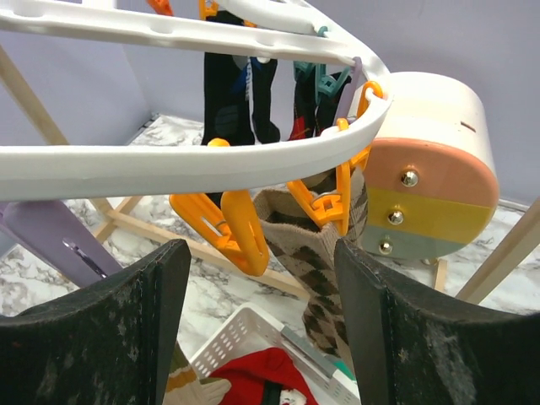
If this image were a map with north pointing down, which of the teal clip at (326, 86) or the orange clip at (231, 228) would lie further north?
the orange clip
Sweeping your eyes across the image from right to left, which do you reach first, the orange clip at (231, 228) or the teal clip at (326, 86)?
the teal clip
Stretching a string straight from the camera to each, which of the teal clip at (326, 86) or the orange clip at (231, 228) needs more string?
the teal clip
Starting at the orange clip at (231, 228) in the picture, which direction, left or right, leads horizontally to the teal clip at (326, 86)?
right
